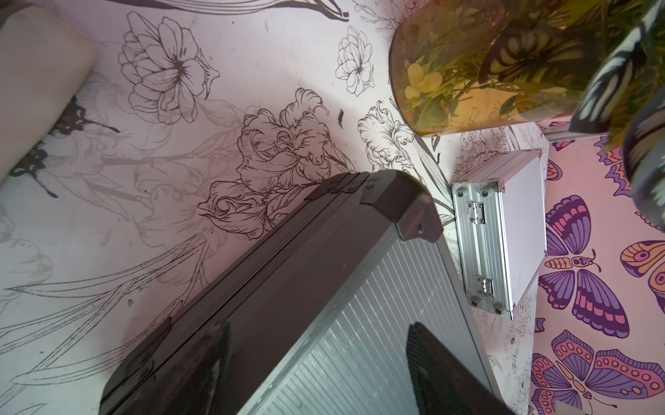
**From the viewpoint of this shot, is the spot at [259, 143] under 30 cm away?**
Yes.

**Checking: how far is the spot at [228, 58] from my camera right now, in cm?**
17.6 cm or so.

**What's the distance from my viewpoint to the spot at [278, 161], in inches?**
Estimated at 7.9 in.

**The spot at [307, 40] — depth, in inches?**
That's 8.4 in.

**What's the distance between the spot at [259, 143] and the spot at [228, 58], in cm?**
Close to 6.1 cm.

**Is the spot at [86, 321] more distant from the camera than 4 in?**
Yes.

